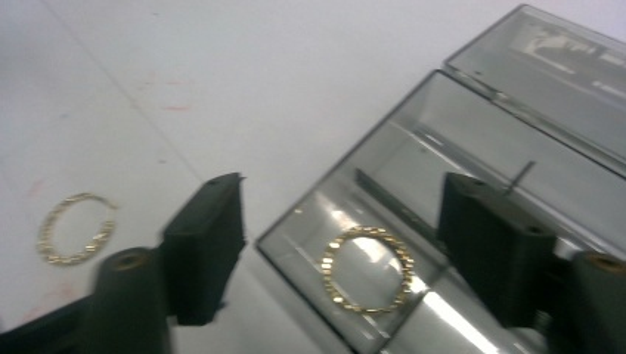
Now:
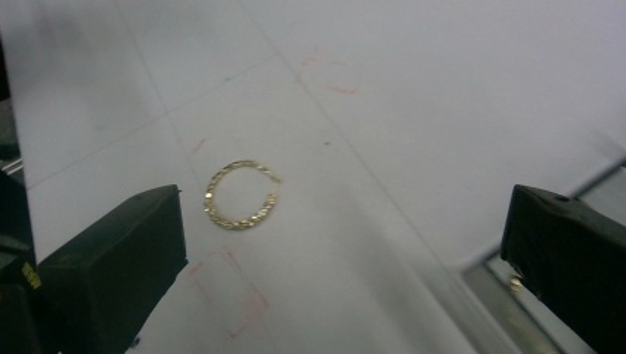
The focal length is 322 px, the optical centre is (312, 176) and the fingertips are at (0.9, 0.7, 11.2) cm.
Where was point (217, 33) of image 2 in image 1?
[53, 70]
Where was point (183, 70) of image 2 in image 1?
[16, 113]
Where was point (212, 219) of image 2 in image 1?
[48, 259]
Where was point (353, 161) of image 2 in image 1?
[187, 173]
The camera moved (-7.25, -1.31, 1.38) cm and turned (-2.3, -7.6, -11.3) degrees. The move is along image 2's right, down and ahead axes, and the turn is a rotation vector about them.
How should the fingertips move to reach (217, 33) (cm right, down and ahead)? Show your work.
In image 1: (53, 70)
Lens distortion: small
Corrected for the turn = (53, 70) rotated by (2.3, 7.6, 11.3) degrees = (137, 24)
Disparity in x = 137 − 217 = -80 px
Pixels from centre = 137 − 312 = -175 px
Depth = (focal length × move right − pixels from centre × move ahead) ÷ disparity = (322 × (-7.25) − (-175) × 1.38) ÷ (-80) = (-2334.5 − (-241.5)) ÷ (-80) = -2093 ÷ (-80) = 26.2 cm
Right of the camera = (x − centre x) × depth ÷ focal length = (217 − 312) × 26.2 ÷ 322 = -7.7 cm
Down from the camera = (y − centre y) × depth ÷ focal length = (33 − 176) × 26.2 ÷ 322 = -11.6 cm
Offset = (right, down, depth) − fingertips = (-7.7, -11.6, 26.2) − (0.9, 0.7, 11.2) = (-8.6, -12.3, 15.0) cm
Between the fingers? no
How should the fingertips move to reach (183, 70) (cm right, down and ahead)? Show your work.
In image 1: (16, 113)
Lens distortion: small
Corrected for the turn = (16, 113) rotated by (2.3, 7.6, 11.3) degrees = (101, 58)
Disparity in x = 101 − 183 = -82 px
Pixels from centre = 101 − 312 = -211 px
Depth = (focal length × move right − pixels from centre × move ahead) ÷ disparity = (322 × (-7.25) − (-211) × 1.38) ÷ (-82) = (-2334.5 − (-291.18)) ÷ (-82) = -2043.32 ÷ (-82) = 24.9 cm
Right of the camera = (x − centre x) × depth ÷ focal length = (183 − 312) × 24.9 ÷ 322 = -10.0 cm
Down from the camera = (y − centre y) × depth ÷ focal length = (70 − 176) × 24.9 ÷ 322 = -8.2 cm
Offset = (right, down, depth) − fingertips = (-10.0, -8.2, 24.9) − (0.9, 0.7, 11.2) = (-10.9, -8.9, 13.7) cm
Between the fingers? no
